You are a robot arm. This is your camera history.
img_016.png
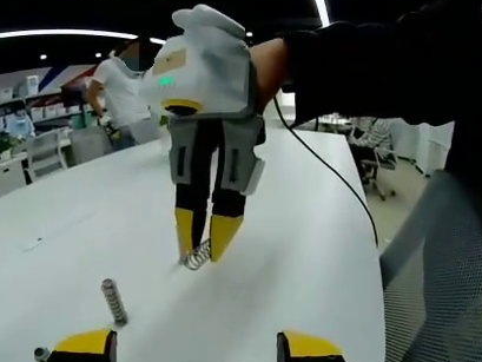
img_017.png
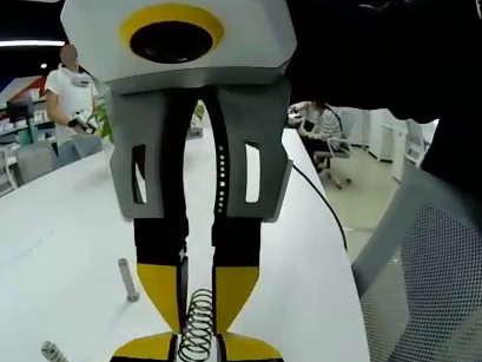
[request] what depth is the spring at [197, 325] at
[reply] 11.8 centimeters
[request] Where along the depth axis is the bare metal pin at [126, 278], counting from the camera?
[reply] 24.5 centimeters
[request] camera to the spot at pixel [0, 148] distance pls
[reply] 186.8 centimeters
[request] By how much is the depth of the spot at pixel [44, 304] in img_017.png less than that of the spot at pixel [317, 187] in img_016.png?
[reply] 41.0 centimeters
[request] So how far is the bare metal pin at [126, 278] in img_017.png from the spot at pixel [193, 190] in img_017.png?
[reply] 38.1 centimeters
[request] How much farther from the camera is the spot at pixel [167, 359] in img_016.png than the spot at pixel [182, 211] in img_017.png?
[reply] 6.2 centimeters
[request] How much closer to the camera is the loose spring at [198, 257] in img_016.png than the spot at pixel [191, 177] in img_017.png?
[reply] 50.7 centimeters
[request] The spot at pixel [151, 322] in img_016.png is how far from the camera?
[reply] 21.9 centimeters
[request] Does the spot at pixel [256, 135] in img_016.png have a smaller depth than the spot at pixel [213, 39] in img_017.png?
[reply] No
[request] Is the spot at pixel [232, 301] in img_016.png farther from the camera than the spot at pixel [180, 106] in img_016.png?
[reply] Yes
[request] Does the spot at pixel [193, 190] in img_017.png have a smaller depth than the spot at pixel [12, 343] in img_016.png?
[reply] No
